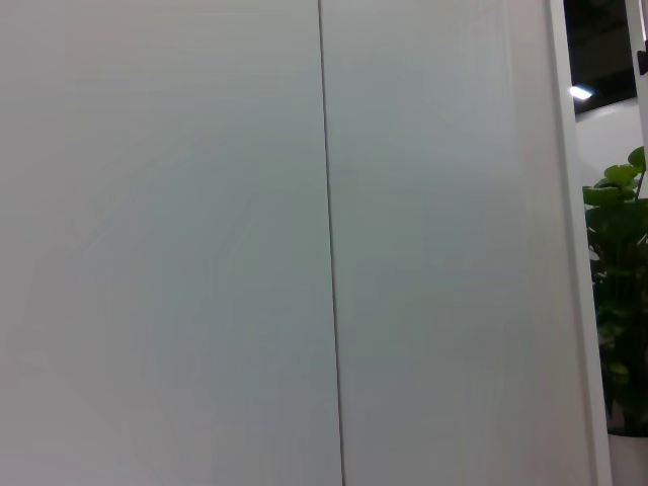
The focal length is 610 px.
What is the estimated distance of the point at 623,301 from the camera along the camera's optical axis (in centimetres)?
298.2

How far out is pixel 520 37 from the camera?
3.570ft

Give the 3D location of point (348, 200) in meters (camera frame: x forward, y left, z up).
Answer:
(0.753, -0.022, 0.054)

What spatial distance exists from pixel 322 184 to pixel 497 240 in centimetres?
38.4

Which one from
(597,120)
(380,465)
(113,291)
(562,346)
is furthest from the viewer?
(597,120)

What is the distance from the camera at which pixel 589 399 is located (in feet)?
3.748

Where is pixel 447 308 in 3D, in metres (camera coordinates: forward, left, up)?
(0.873, -0.165, -0.091)

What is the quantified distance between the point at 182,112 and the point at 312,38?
216 mm

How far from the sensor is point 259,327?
0.641 m

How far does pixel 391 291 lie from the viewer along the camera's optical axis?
793mm

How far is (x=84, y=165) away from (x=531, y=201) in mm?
776

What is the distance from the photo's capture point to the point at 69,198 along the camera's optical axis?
513 millimetres

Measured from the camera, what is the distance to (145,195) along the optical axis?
0.562 meters

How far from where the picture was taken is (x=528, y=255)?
104.2 cm

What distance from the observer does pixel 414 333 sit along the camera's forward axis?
2.687 feet

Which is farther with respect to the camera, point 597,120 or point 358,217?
point 597,120

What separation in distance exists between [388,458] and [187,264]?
366 millimetres

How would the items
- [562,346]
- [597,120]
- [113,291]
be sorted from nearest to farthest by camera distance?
1. [113,291]
2. [562,346]
3. [597,120]

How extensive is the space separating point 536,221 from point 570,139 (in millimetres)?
213

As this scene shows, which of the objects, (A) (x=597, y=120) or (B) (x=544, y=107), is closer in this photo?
(B) (x=544, y=107)

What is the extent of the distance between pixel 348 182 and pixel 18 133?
379mm

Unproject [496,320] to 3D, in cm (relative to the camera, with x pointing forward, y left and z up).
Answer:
(96.0, -25.8, -11.9)

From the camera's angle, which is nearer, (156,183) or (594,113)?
(156,183)
